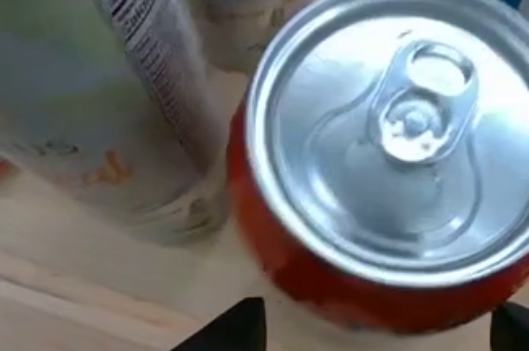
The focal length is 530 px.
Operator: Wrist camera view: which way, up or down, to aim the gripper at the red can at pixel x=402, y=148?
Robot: up
